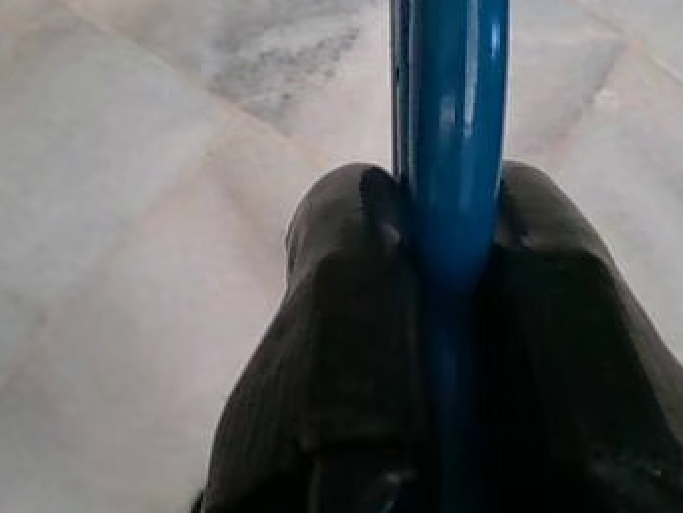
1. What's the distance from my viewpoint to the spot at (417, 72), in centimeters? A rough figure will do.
7 centimeters.
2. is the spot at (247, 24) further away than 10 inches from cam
Yes.
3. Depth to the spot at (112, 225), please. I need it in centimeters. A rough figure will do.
66 centimeters.
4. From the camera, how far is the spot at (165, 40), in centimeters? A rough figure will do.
68 centimeters.
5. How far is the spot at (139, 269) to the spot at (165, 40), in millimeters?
194 millimeters.
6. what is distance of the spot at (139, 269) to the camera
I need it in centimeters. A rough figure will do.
66 centimeters.
